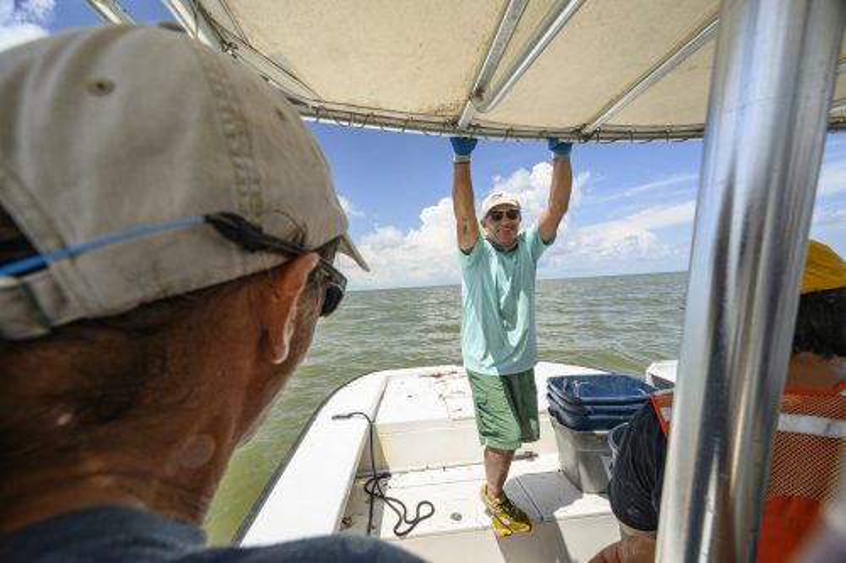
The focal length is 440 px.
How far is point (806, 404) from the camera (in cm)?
83.0
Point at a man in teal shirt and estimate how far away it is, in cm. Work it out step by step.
Position in the image: (501, 317)
Edges: (474, 141), (501, 533)
Size in pixels = √((501 − 474)² + (533 − 141)²) = 393 px
True size ≈ 177.3 cm
Distance = focal length × true size / size in pixels = 440 × 177.3 / 393 = 198.5 cm
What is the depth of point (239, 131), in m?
0.67
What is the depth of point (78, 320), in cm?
60.2
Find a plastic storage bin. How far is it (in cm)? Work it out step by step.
Position in the image: (599, 389)
Edges: (547, 388), (653, 391)
Size in pixels = √((653 − 547)² + (391 − 388)²) = 106 px
True size ≈ 55.4 cm
Distance = focal length × true size / size in pixels = 440 × 55.4 / 106 = 230.0 cm
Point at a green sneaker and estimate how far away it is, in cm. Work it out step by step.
Position in the image: (505, 514)
Edges: (481, 491), (527, 531)
Size in pixels = √((527 − 481)² + (531 − 491)²) = 61 px
True size ≈ 26.4 cm
Distance = focal length × true size / size in pixels = 440 × 26.4 / 61 = 190.4 cm
